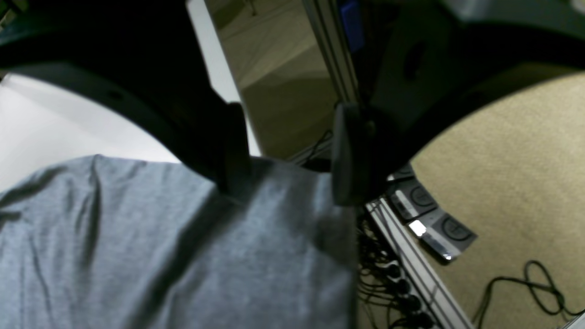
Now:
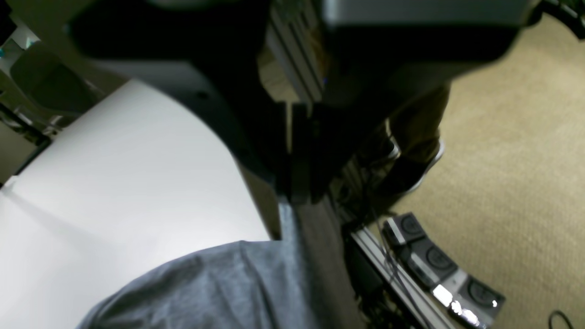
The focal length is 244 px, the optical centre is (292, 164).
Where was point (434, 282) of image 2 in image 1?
[412, 216]
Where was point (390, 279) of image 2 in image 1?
[371, 210]
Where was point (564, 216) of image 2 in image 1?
[558, 172]
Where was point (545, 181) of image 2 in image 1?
[548, 136]
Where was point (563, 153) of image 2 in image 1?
[573, 111]
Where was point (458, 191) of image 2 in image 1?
[457, 138]
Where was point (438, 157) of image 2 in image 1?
hidden
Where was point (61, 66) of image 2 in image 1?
out of view
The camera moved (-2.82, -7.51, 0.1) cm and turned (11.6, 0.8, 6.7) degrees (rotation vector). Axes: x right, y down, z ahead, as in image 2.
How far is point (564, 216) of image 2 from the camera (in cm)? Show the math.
In image 1: (558, 172)
Lens distortion: small
With the camera's turn undone = (558, 172) rotated by (-11.6, -0.8, -6.7) degrees = (556, 190)
Disparity in y = 190 - 216 = -26 px
Pixels from centre = 190 - 164 = 26 px
Depth = (focal length * move down - pixels from centre * move ahead) / disparity = (244 * (-7.51) - 26 * 0.1) / (-26) = (-1832.44 - 2.6) / (-26) = -1835.04 / (-26) = 70.6 cm
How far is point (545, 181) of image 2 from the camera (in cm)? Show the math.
In image 1: (548, 136)
Lens distortion: small
With the camera's turn undone = (548, 136) rotated by (-11.6, -0.8, -6.7) degrees = (535, 157)
Disparity in y = 157 - 181 = -24 px
Pixels from centre = 157 - 164 = -7 px
Depth = (focal length * move down - pixels from centre * move ahead) / disparity = (244 * (-7.51) - (-7) * 0.1) / (-24) = (-1832.44 - (-0.7)) / (-24) = -1831.74 / (-24) = 76.3 cm
